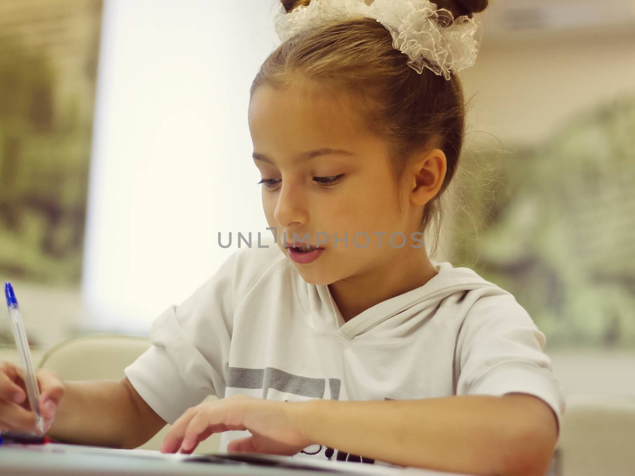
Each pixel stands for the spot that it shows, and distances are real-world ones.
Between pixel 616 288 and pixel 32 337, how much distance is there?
7.82 ft

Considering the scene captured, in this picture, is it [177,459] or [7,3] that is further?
[7,3]

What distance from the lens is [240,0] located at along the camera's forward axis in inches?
110

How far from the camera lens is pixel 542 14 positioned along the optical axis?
115 inches

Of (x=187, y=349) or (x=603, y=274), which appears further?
(x=603, y=274)

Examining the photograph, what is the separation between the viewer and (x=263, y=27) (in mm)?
2784

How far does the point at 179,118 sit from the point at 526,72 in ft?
5.22

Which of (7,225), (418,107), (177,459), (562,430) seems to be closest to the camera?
(177,459)

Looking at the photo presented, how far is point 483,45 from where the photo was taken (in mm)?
3231

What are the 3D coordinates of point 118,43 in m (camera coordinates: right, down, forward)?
(-0.80, -0.78, 2.79)

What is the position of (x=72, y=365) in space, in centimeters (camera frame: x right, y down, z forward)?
(-44, 23, 125)

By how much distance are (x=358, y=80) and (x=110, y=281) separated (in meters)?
2.06

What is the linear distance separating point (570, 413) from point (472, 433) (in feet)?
1.97

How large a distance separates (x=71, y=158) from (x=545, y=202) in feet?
6.61

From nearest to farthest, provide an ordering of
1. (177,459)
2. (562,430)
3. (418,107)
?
(177,459) < (418,107) < (562,430)

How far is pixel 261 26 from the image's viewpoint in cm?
279

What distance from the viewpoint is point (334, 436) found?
0.67 m

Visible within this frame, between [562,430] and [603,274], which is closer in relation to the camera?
[562,430]

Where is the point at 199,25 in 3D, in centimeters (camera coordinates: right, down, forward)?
(-47, -85, 277)

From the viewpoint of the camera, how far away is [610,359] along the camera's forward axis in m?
2.86

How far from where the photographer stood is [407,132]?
0.95 m

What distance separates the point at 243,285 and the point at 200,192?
5.62 feet

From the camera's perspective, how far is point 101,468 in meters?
0.40
